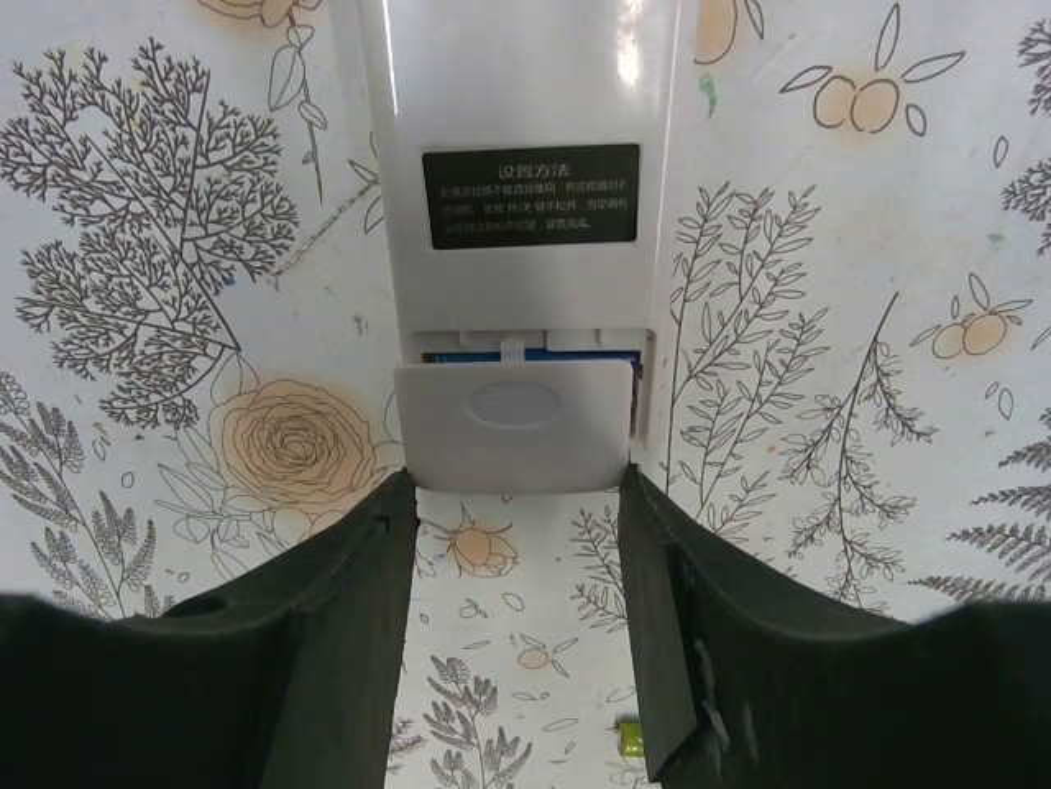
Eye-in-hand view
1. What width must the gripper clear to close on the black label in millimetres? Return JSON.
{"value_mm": 16}
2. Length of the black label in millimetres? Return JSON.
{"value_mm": 36}
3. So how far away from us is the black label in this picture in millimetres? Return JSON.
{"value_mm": 111}
